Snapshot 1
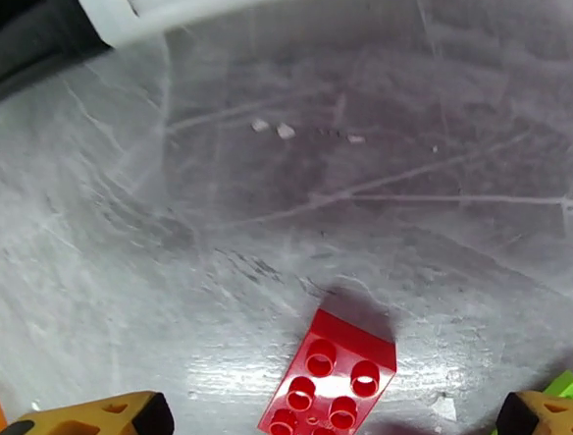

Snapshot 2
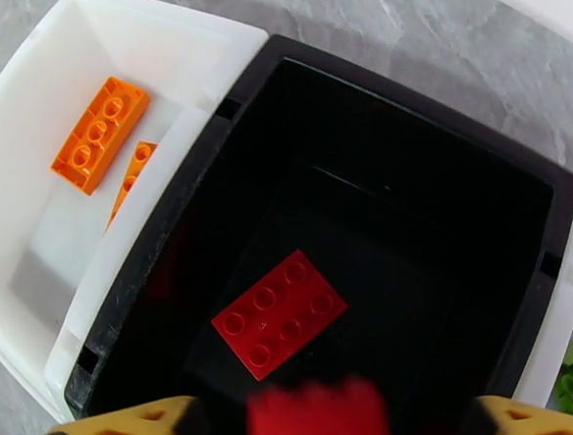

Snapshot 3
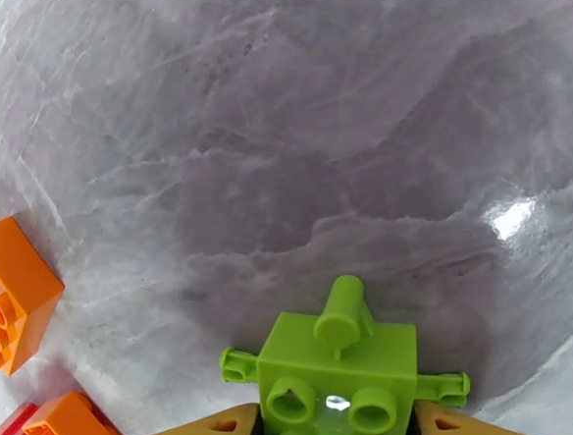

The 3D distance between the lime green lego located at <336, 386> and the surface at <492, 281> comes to 39 mm.
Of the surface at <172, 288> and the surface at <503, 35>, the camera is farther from the surface at <172, 288>.
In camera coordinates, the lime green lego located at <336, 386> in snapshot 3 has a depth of 73 mm.
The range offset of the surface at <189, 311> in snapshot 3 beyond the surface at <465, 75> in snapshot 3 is 33 mm.
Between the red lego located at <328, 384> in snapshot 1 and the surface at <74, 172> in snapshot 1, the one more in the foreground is the red lego located at <328, 384> in snapshot 1.
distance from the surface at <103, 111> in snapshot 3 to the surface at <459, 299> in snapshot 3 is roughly 92 mm
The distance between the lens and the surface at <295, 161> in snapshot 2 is 199 mm.
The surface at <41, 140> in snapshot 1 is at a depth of 164 mm.
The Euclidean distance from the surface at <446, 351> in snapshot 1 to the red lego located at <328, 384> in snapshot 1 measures 46 mm.
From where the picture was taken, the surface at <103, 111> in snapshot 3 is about 90 mm away.
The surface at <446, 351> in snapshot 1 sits 136 mm from the camera.
